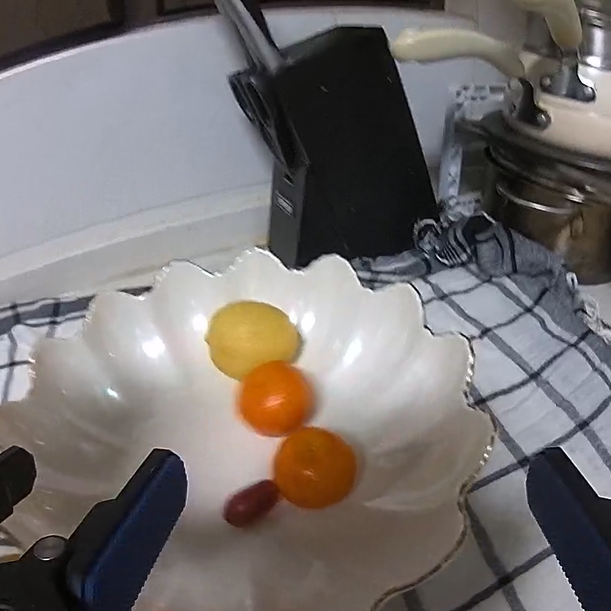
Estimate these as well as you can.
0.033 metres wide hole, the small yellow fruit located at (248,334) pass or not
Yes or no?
no
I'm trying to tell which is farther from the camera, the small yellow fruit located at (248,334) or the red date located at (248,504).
the small yellow fruit
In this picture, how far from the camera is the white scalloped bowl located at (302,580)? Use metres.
0.205 metres
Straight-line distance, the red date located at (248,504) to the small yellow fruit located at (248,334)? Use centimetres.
10.9 centimetres
